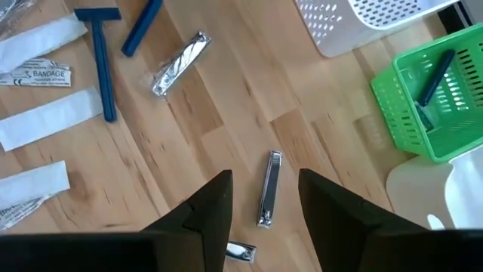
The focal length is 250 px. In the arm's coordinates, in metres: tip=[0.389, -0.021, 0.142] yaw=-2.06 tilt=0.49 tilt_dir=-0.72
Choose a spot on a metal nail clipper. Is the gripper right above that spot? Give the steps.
Metal nail clipper: pixel (268, 188)
Spot straight below the gripper: (238, 170)
Gap right in the picture ≈ 0.031 m
Gap up in the picture ≈ -0.018 m
Picture right, in the arm's axes = (cos(yaw), sin(yaw)) = (cos(-2.06), sin(-2.06)) = (-0.470, -0.883)
Picture up, in the arm's axes = (-sin(yaw), cos(yaw)) = (0.883, -0.470)
Move = gap right · picture right + gap up · picture up = 0.031 · (-0.470, -0.883) + (-0.018) · (0.883, -0.470) = (-0.030, -0.019) m
Target = tip + move = (0.389, -0.021) + (-0.030, -0.019) = (0.359, -0.040) m
Distance to move = √((-0.030)² + (-0.019)²) = 0.036 m
Lined up (within 0.02 m)? 0.036 ≥ 0.02, so no
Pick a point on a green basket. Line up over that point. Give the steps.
Green basket: pixel (434, 90)
Spot straight below the gripper: (238, 170)
Gap right in the picture ≈ 0.240 m
Gap up in the picture ≈ 0.098 m
Picture right, in the arm's axes = (cos(yaw), sin(yaw)) = (cos(-2.06), sin(-2.06)) = (-0.470, -0.883)
Picture up, in the arm's axes = (-sin(yaw), cos(yaw)) = (0.883, -0.470)
Move = gap right · picture right + gap up · picture up = 0.240 · (-0.470, -0.883) + 0.098 · (0.883, -0.470) = (-0.026, -0.258) m
Target = tip + move = (0.389, -0.021) + (-0.026, -0.258) = (0.363, -0.279) m
Distance to move = √((-0.026)² + (-0.258)²) = 0.259 m
Lined up already (within 0.02 m)? 0.259 ≥ 0.02, so no
